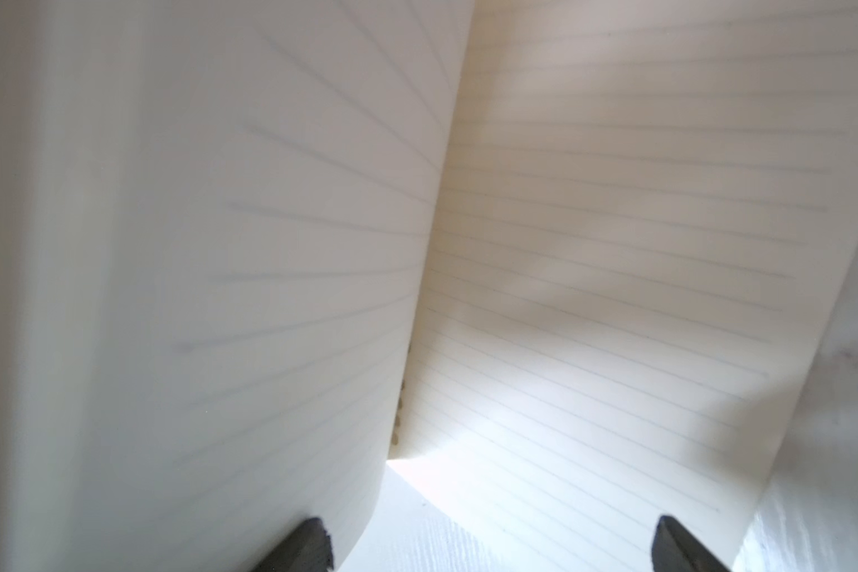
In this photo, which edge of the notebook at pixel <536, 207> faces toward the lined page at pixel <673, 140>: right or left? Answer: Right
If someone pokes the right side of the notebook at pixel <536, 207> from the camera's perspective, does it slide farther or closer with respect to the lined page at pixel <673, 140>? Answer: Farther
